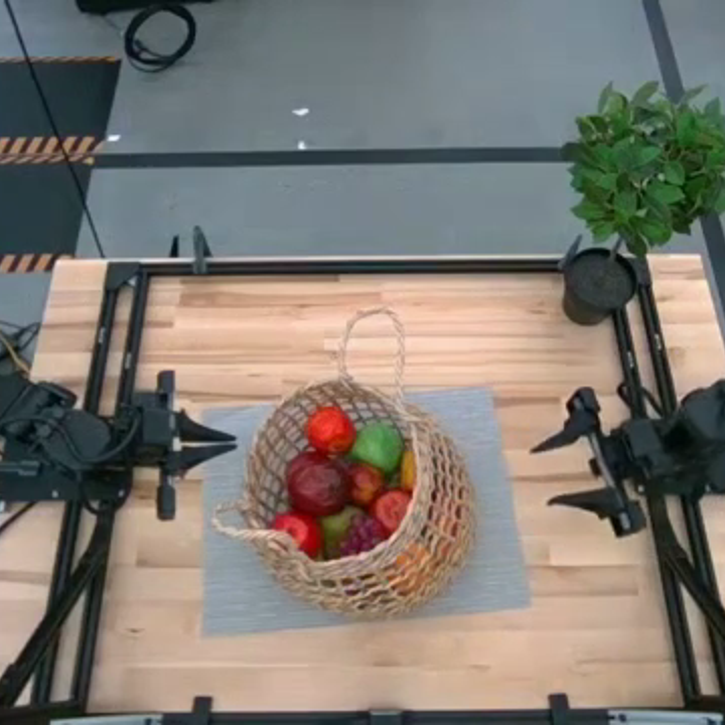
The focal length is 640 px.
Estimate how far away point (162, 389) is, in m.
0.797
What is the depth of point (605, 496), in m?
0.742
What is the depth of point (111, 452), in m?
0.757
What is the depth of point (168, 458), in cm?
77.6
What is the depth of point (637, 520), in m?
0.721
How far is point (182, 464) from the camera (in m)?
0.770
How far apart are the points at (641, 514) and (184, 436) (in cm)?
55.9
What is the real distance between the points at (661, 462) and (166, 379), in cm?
59.1
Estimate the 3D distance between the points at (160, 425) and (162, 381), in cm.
8.8
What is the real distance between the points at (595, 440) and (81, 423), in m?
0.595
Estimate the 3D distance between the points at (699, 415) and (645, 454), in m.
0.073
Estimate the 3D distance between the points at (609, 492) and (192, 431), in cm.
50.8
